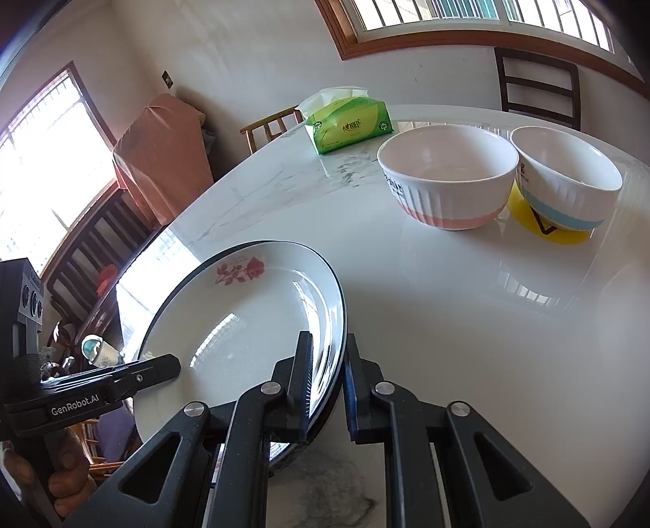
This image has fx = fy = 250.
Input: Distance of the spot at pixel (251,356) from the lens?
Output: 0.158m.
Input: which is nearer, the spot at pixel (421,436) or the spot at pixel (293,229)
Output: The spot at pixel (421,436).
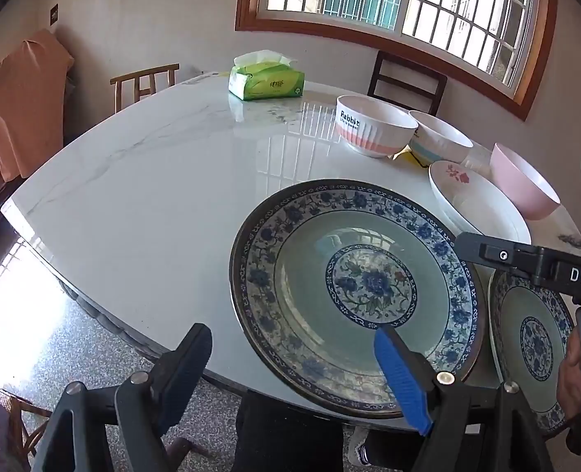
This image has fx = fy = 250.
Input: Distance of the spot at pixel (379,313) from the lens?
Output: 0.159m.
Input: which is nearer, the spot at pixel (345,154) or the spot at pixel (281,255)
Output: The spot at pixel (281,255).
